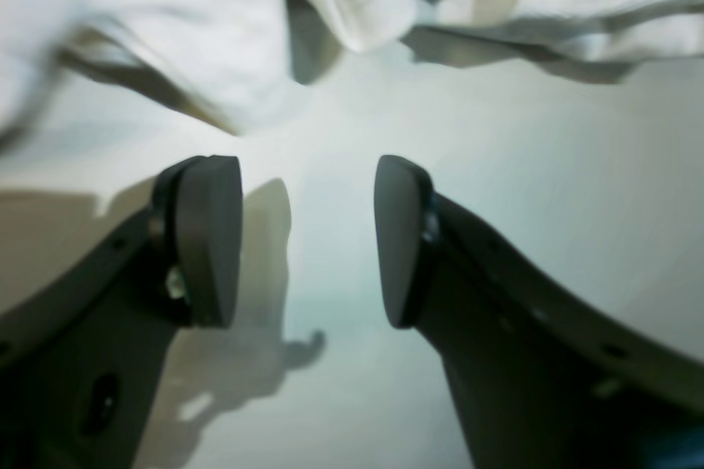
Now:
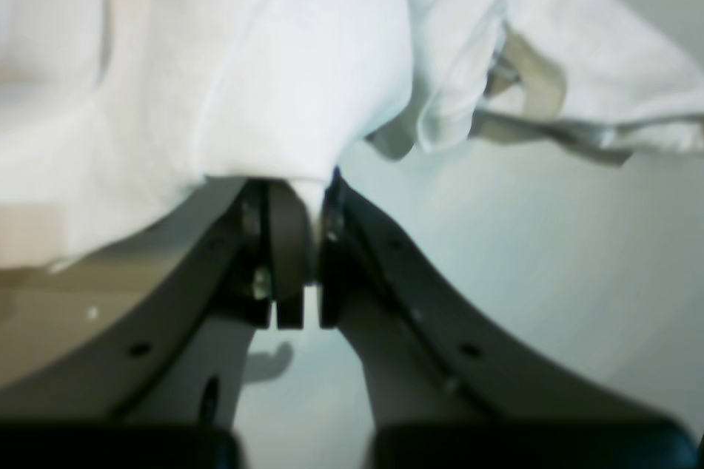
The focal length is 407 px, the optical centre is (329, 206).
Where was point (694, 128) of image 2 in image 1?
[699, 21]
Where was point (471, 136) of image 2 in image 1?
[420, 56]
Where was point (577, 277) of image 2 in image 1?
[565, 215]
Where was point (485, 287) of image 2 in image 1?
hidden
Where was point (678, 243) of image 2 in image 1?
[684, 167]
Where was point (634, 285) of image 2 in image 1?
[633, 218]
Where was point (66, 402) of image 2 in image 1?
on the gripper
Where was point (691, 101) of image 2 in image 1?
out of view
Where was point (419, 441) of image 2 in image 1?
on the gripper
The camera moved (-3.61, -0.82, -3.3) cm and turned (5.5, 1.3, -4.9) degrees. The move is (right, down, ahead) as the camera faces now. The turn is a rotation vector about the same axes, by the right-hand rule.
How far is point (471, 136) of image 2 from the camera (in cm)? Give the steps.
In image 1: (420, 56)
Lens distortion: small
Corrected for the turn = (420, 56) rotated by (-5.5, -1.3, 4.9) degrees = (418, 107)
Shift in x = 418 - 471 = -53 px
Pixels from centre = 418 - 329 = 89 px
Depth = (focal length * move right - pixels from centre * move ahead) / shift = (407 * (-3.61) - 89 * (-3.3)) / (-53) = (-1469.27 - (-293.7)) / (-53) = -1175.57 / (-53) = 22.2 cm
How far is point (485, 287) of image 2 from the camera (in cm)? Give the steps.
In image 1: hidden, so can't triangulate
Depth ≈ 23.6 cm
